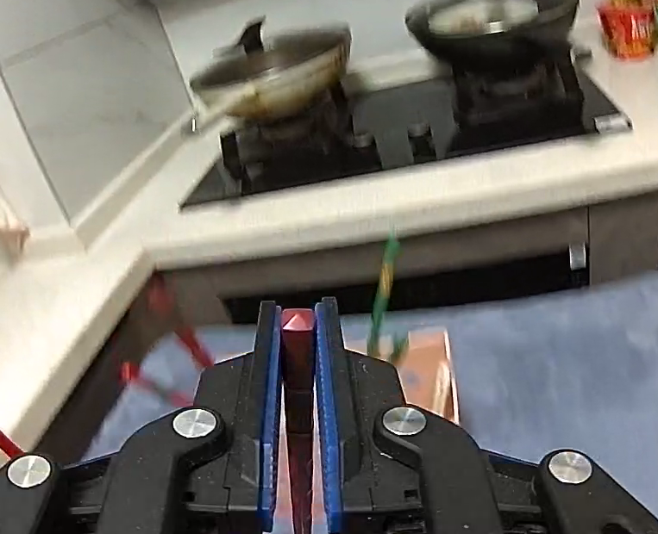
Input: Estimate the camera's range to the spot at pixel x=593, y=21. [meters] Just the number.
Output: 1.014
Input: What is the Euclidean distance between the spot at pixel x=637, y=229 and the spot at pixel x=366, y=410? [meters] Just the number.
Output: 0.749
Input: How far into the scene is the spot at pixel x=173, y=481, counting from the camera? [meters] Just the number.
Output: 0.067
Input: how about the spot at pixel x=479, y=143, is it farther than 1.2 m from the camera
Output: no
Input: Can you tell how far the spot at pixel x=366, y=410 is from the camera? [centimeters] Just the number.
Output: 8.8
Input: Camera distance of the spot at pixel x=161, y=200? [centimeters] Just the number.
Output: 98.2
